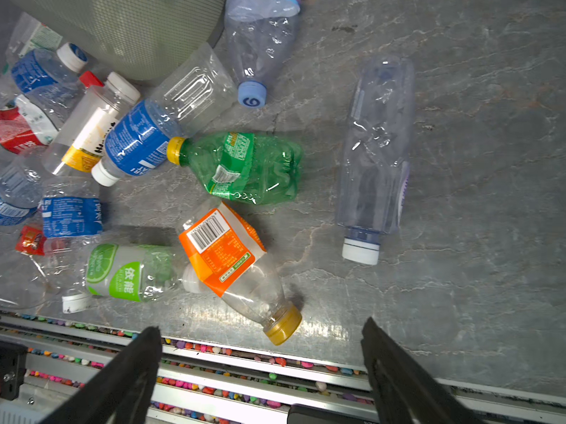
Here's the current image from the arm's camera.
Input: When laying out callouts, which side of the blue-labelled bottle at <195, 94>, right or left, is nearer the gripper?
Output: Right.
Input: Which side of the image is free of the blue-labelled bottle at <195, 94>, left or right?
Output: Right.
